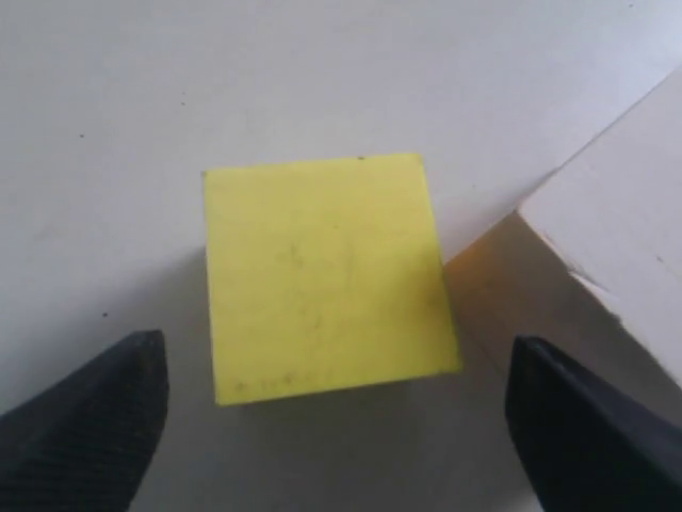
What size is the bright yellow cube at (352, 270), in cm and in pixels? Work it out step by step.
Real size ≈ 5.9 cm
Edges: (209, 288), (441, 259)
Size in the image = √((441 - 209)² + (288 - 259)²) = 234 px
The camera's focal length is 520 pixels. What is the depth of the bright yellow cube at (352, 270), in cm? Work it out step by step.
Depth = focal length · real size / size in the image = 520 · 5.9 / 234 = 13.1 cm
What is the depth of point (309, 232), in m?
0.135
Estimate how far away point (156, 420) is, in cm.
11.2
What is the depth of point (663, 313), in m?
0.118
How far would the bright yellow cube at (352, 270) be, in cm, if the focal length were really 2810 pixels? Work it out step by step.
Depth = focal length · real size / size in the image = 2810 · 5.9 / 234 = 70.9 cm
